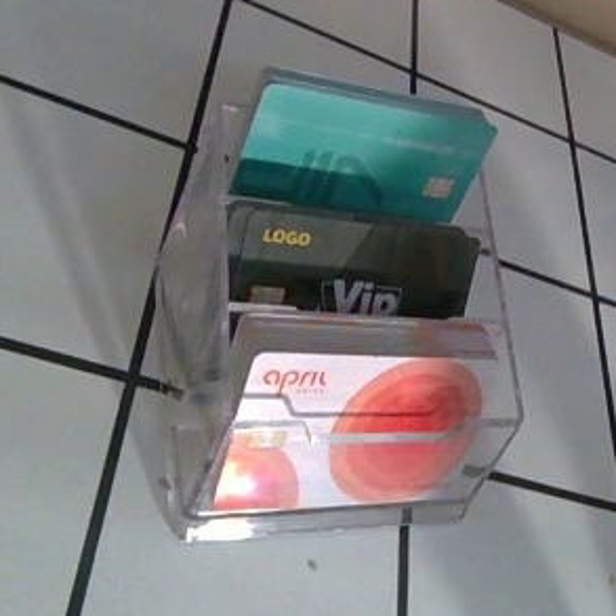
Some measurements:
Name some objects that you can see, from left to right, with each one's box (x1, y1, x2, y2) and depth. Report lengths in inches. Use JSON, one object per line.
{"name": "clear acrylic card holder", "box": [149, 105, 521, 540], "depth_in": 9.1}
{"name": "black vip card", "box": [229, 202, 479, 320], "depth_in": 9.9}
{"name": "teal card", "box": [231, 69, 496, 223], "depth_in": 10.5}

